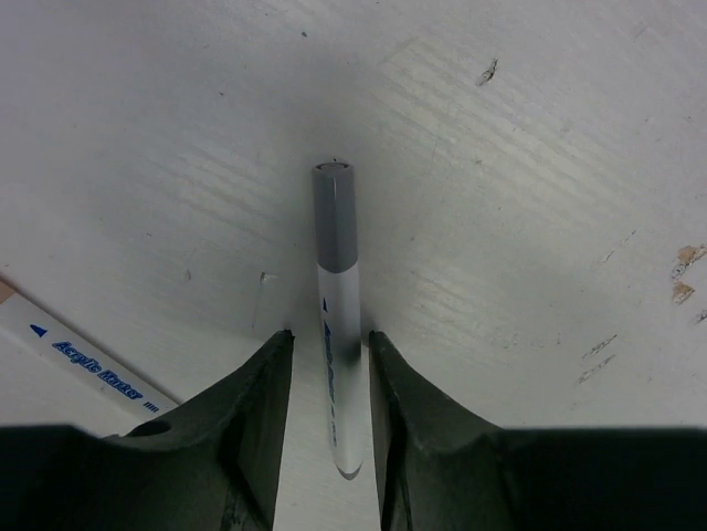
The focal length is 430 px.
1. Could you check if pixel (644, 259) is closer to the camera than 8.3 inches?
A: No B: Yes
B
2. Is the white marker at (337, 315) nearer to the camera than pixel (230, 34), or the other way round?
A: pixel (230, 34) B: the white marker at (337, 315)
A
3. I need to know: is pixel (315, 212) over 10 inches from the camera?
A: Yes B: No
B
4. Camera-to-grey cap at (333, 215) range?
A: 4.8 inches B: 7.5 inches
A
